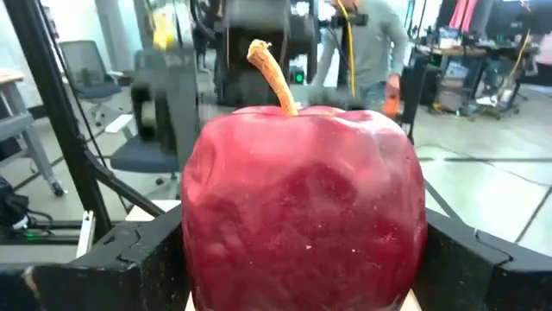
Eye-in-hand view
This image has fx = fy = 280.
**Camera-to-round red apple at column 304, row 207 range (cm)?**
6.7 centimeters from the camera.

